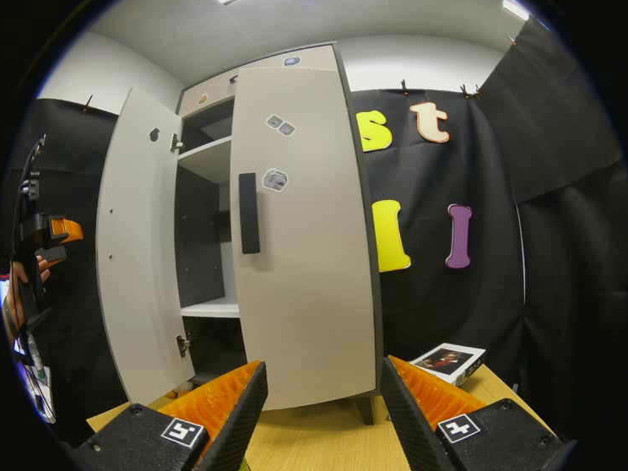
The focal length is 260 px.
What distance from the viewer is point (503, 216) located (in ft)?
2.910

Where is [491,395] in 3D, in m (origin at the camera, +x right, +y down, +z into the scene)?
(0.457, 0.425, 0.380)

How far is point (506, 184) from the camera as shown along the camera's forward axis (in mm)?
888

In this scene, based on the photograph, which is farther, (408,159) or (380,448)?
(408,159)

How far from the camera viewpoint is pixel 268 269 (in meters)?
0.399

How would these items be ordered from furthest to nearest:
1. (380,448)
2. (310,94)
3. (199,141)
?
1. (199,141)
2. (310,94)
3. (380,448)

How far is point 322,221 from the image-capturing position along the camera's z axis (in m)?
0.420

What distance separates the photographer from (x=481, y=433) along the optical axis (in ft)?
0.137

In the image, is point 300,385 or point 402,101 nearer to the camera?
point 300,385

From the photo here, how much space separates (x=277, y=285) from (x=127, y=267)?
1.302 feet

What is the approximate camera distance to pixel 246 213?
396 millimetres

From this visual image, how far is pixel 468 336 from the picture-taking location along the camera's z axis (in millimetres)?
871

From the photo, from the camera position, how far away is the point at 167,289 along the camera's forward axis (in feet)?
1.997

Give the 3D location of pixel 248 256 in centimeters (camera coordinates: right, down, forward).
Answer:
(-10.4, 3.5, 39.9)

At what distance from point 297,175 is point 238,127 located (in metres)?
0.175

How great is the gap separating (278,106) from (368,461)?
82.6cm

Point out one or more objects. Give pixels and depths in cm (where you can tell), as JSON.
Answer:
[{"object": "flat box", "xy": [450, 360], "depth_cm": 47.6}, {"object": "wooden table", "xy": [323, 466]}]

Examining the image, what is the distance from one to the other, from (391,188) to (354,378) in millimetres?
820
